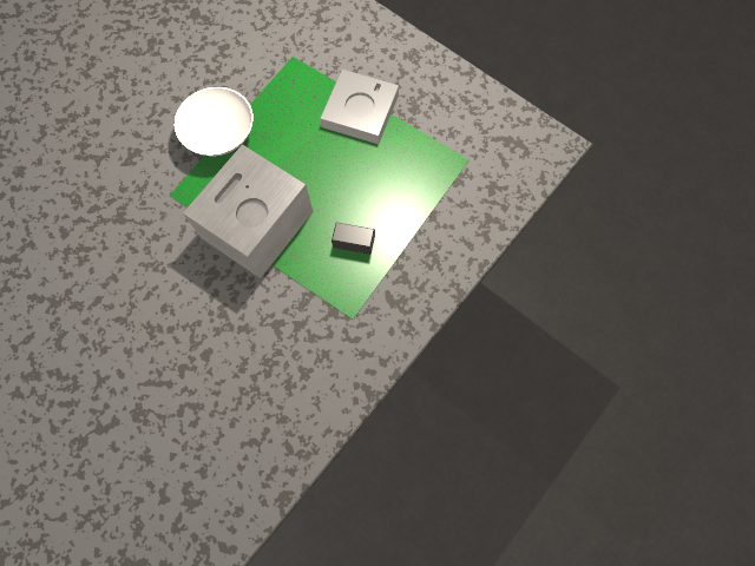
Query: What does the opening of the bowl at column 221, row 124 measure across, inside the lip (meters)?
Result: 0.098
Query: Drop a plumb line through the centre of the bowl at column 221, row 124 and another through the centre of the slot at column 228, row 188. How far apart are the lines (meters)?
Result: 0.123
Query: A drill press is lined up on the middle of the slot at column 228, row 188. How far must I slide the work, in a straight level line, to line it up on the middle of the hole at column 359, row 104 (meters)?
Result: 0.214
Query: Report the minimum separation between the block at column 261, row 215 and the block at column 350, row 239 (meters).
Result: 0.041
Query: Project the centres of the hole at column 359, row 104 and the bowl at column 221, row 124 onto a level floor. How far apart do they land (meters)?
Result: 0.192
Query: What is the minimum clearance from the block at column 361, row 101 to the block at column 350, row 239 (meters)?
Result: 0.133
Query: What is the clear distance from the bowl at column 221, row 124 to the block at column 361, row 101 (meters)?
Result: 0.088
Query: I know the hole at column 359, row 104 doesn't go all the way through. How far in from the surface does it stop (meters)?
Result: 0.006
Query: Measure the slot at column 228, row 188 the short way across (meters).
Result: 0.011
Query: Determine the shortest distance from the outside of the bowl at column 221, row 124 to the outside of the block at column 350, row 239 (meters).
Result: 0.162
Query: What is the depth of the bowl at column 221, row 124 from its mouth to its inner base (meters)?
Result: 0.033
